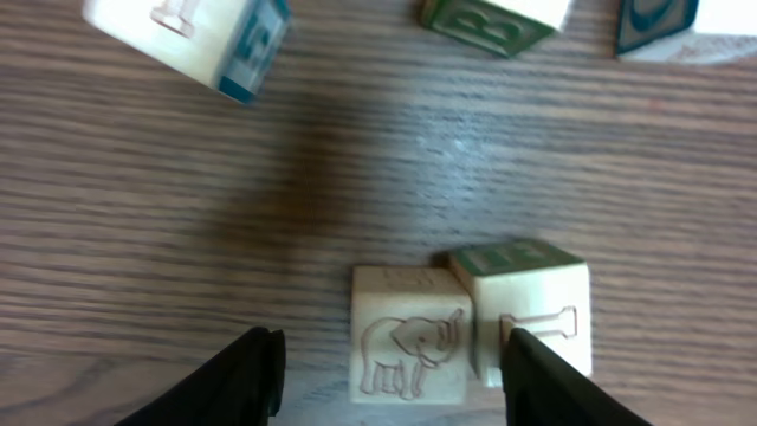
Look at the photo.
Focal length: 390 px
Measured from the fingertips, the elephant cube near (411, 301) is 0.015 m away.
